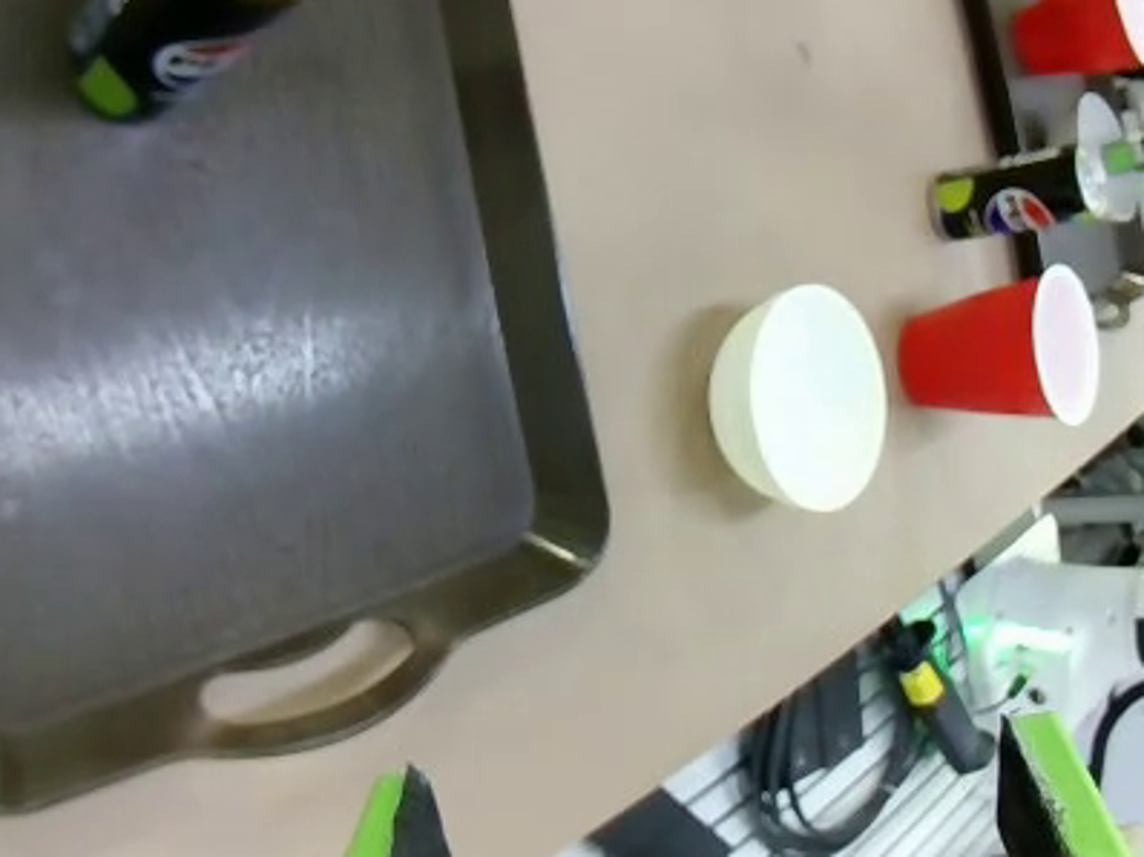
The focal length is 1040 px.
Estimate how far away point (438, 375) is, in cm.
43.8
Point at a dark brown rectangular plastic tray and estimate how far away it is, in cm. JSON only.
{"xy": [205, 386], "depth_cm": 35.6}
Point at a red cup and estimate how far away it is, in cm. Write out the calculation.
Location: (1010, 349)
Opposite edges: (992, 411), (1009, 286)
Size in the image = sqrt((1009 - 992)**2 + (411 - 286)**2) = 126 px
True size ~ 8.1 cm
Depth = focal length * true size / size in the image = 1040 * 8.1 / 126 = 66.9 cm
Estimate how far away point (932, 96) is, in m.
0.78
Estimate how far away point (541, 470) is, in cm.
45.6
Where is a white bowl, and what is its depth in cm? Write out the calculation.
Location: (794, 381)
Opposite edges: (799, 289), (799, 507)
Size in the image = 507 - 289 = 218 px
True size ~ 11.3 cm
Depth = focal length * true size / size in the image = 1040 * 11.3 / 218 = 53.9 cm
